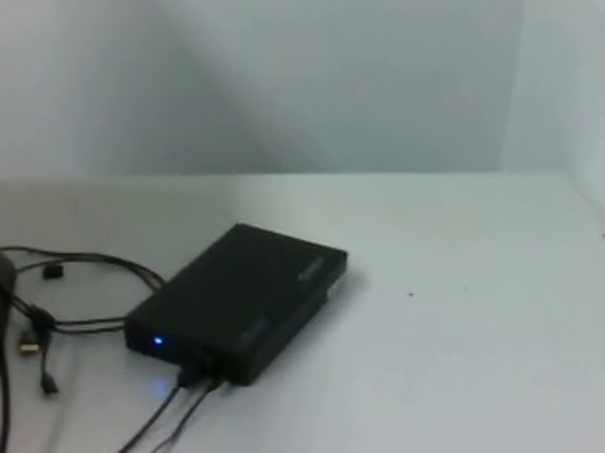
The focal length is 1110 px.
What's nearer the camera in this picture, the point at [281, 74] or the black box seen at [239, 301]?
The black box seen at [239, 301]
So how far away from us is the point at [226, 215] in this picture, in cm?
Approx. 112.9 cm
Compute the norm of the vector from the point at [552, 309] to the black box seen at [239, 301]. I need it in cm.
Approx. 29.1 cm
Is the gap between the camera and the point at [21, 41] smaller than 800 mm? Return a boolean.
False
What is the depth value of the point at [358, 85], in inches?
Approx. 55.1 in
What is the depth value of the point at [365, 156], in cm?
Approx. 146.0 cm
